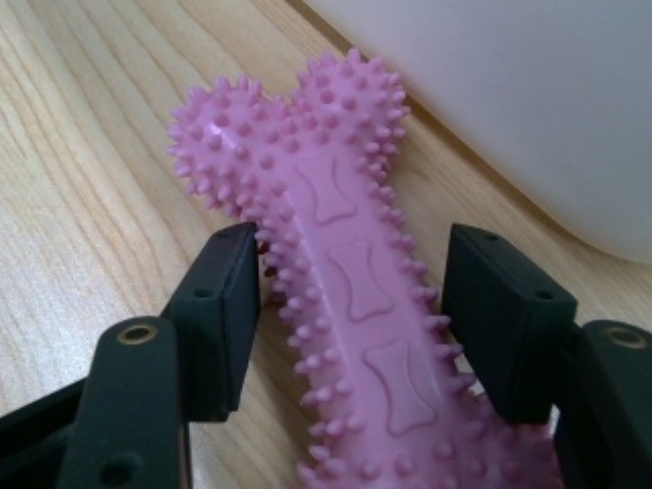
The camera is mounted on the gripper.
Q: What's the distance from my viewpoint to the light wooden tabletop at pixel (17, 184)? Measure in inches.
A: 4.7 in
Q: What's the distance from my viewpoint to the white plastic tub at pixel (577, 113)? Measure in inches.
A: 3.2 in
Q: What's the distance from my viewpoint to the spot at pixel (223, 455)? Measure in inches.
A: 3.8 in
Q: What's the distance from my viewpoint to the spot at pixel (237, 180)? Measure in inches.
A: 3.5 in
Q: What's the distance from my viewpoint to the spot at pixel (591, 23)? Measure in inches.
A: 2.8 in
Q: What's the distance from my viewpoint to the spot at pixel (300, 100)? Measure in inches.
A: 3.6 in
Q: I need to know: is the spot at pixel (412, 39) nearer the camera than the spot at pixel (216, 33) is?
A: yep
